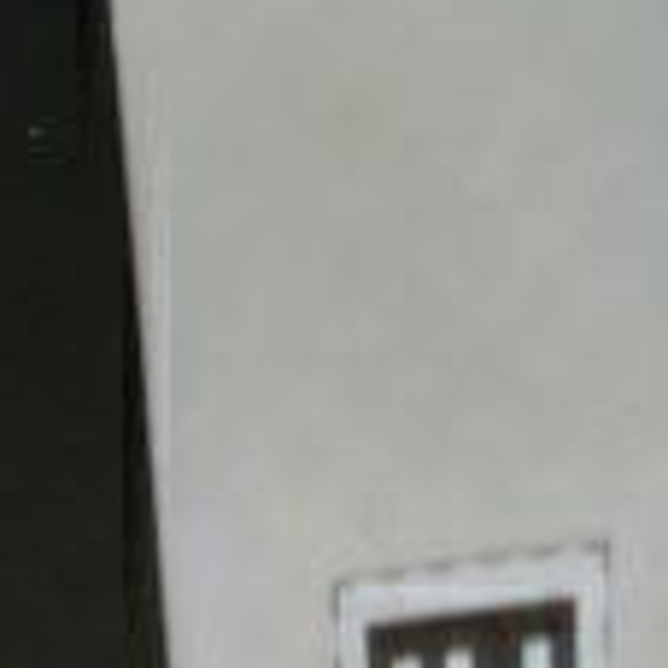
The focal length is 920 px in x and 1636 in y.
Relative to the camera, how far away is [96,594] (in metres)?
0.27

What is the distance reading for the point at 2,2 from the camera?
0.802ft

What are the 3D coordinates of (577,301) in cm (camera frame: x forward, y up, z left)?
(8.0, 0.2, -2.1)

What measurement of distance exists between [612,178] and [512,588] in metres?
0.02

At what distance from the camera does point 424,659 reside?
0.279 feet

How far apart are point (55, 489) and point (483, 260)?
21.2 cm

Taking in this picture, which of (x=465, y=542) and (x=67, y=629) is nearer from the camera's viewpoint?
(x=465, y=542)

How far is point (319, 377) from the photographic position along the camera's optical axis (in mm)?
80

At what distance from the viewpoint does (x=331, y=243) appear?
0.08 metres

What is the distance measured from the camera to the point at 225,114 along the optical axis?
0.08 metres

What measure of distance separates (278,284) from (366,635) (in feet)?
0.07

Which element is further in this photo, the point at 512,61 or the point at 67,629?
the point at 67,629

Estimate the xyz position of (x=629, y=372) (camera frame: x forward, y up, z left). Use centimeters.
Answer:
(8.1, -0.2, -2.6)

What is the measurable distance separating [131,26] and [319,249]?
0.02 m

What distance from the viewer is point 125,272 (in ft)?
0.84

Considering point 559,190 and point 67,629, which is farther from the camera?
point 67,629

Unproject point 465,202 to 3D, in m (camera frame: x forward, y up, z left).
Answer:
(0.078, 0.006, -0.011)

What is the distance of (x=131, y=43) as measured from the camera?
0.247 feet

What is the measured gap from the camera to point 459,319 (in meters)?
0.08
